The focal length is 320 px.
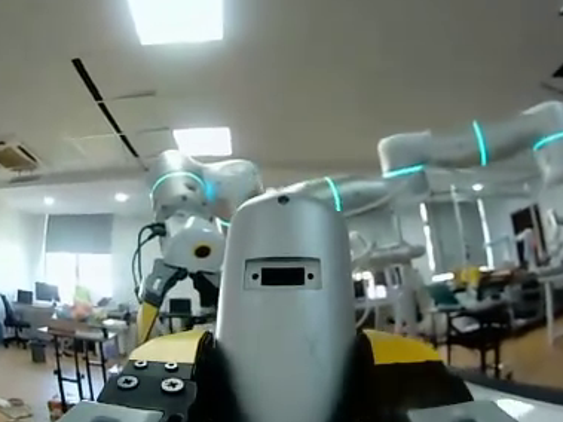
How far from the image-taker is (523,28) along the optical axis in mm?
1654

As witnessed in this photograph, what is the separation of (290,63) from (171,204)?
214.0 centimetres

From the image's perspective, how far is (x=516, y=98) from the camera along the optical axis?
103.38 inches

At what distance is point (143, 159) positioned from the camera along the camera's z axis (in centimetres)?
357.2

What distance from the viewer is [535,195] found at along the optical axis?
441.3 cm

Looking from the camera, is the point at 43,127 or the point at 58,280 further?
the point at 58,280

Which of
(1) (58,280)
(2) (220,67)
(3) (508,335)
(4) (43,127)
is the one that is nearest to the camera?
(2) (220,67)

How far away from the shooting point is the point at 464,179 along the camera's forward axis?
4486mm

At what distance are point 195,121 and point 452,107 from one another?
2.69 meters

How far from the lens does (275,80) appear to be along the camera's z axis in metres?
2.47

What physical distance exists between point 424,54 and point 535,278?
125.27 inches

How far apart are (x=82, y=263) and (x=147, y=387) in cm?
548.1

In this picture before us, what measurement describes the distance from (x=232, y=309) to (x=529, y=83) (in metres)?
3.70

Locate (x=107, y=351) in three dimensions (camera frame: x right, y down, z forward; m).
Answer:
(-2.283, 1.859, 3.384)

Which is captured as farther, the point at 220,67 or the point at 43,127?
the point at 43,127

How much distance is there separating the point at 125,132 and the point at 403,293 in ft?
9.86

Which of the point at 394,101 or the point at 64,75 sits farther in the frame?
the point at 394,101

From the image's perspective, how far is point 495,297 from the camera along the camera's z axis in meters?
1.88

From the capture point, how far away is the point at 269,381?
8.4cm

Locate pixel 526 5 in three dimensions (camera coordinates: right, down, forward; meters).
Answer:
(1.816, -1.513, 1.409)

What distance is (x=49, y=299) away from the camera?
162.33 inches

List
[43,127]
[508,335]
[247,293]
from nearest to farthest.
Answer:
[247,293] → [43,127] → [508,335]

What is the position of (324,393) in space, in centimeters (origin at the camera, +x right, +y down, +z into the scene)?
(1.2, 5.5, 8.2)
